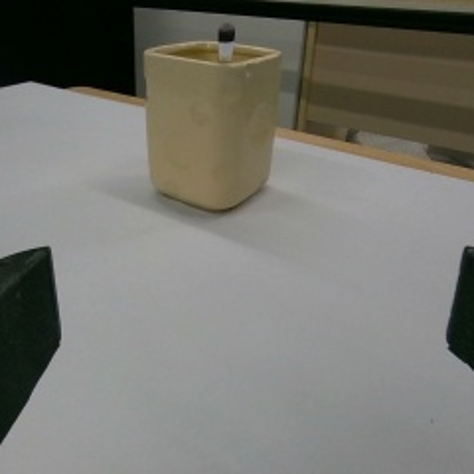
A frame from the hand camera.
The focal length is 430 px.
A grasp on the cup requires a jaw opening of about 98 mm.
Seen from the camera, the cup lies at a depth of 285 mm.
